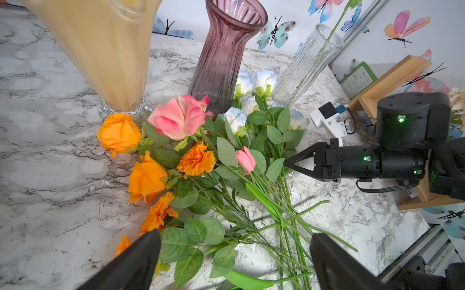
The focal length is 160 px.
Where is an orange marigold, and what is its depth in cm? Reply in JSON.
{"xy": [197, 160], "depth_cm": 25.0}
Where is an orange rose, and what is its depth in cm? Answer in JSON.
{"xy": [118, 135], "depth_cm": 26.0}
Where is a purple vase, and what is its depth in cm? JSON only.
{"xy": [221, 59], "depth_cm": 27.6}
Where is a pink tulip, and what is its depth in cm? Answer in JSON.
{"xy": [176, 120], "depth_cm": 23.4}
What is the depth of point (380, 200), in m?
0.487
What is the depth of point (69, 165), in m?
0.261
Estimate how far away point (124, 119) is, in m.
0.284
